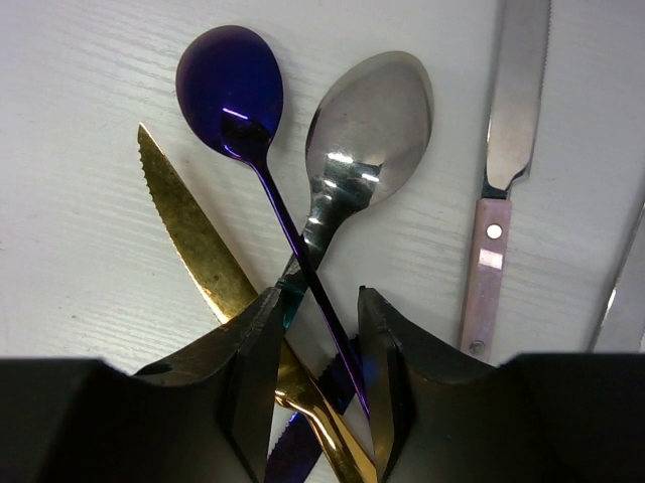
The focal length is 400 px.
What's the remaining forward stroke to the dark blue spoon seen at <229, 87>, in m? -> Around 0.050m.
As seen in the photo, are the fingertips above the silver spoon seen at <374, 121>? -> No.
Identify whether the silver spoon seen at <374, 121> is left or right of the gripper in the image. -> Right.
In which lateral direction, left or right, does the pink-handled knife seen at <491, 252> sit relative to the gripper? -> Right.
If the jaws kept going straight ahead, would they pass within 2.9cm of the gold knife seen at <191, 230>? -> No.
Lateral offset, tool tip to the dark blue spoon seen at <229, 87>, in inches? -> 1.3in to the left.
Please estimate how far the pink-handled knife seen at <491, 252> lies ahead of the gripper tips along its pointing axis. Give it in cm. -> Around 1.3cm.
